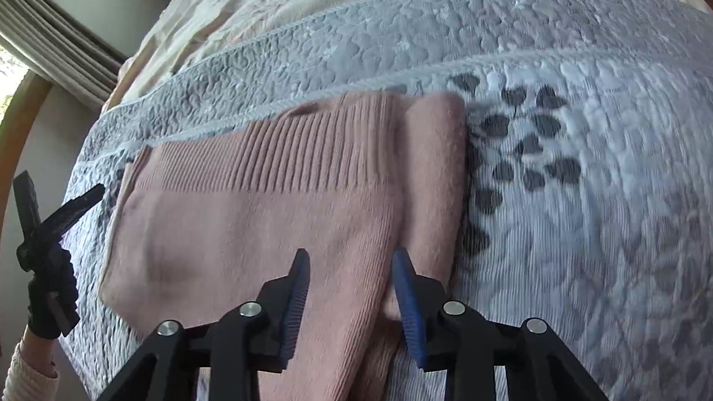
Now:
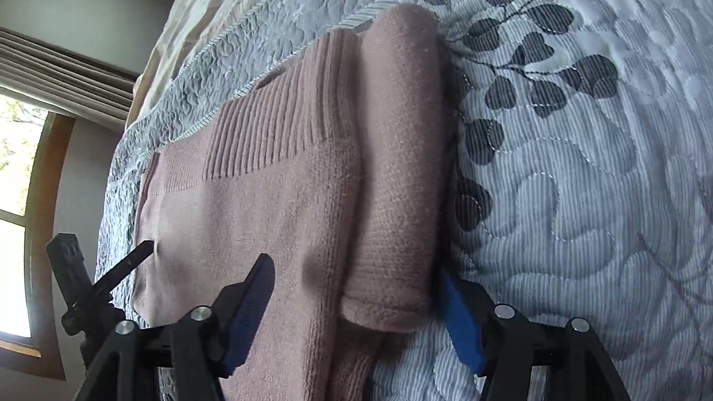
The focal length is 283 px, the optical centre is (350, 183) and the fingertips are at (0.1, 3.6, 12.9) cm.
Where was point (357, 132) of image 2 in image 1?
[400, 181]
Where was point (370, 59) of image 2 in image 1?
[416, 128]
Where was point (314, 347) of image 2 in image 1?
[357, 336]
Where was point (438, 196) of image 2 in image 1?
[456, 234]
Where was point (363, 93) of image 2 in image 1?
[407, 152]
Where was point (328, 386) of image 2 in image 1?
[361, 368]
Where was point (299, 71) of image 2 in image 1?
[345, 116]
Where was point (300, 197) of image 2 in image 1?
[352, 223]
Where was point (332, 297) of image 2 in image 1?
[378, 298]
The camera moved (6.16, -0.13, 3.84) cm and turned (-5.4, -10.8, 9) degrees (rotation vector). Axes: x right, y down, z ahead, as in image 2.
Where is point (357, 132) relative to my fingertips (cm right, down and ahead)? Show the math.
Same point in image 1: (400, 181)
Lens distortion: small
Without the rotation = (400, 181) rotated by (5.4, 10.8, -9) degrees = (455, 141)
Shift in x = 455 - 357 = 98 px
Pixels from centre = 455 - 350 = 105 px
Depth = (focal length · move right - pixels from centre · move ahead) / shift = (283 · 6.16 - 105 · 3.84) / 98 = (1743.28 - 403.2) / 98 = 1340.08 / 98 = 13.7 cm
Right of the camera = (x - centre x) · depth / focal length = (357 - 350) · 13.7 / 283 = 0.3 cm
Down from the camera = (y - centre y) · depth / focal length = (132 - 183) · 13.7 / 283 = -2.5 cm
From the fingertips = (right, down, depth) - fingertips = (0.3, -2.5, 13.7) - (0.1, 3.6, 12.9) = (0.2, -6.1, 0.8) cm
Between the fingers? no
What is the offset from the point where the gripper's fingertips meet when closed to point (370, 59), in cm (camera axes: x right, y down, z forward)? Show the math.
Same point in image 1: (416, 128)
Lens distortion: small
Without the rotation = (416, 128) rotated by (5.4, 10.8, -9) degrees = (465, 80)
Shift in x = 465 - 370 = 95 px
Pixels from centre = 465 - 350 = 115 px
Depth = (focal length · move right - pixels from centre · move ahead) / shift = (283 · 6.16 - 115 · 3.84) / 95 = (1743.28 - 441.6) / 95 = 1301.68 / 95 = 13.7 cm
Right of the camera ≈ 1.0 cm
Down from the camera ≈ -6.5 cm
From the fingertips = (right, down, depth) - fingertips = (1.0, -6.5, 13.7) - (0.1, 3.6, 12.9) = (0.9, -10.1, 0.8) cm
Between the fingers? no
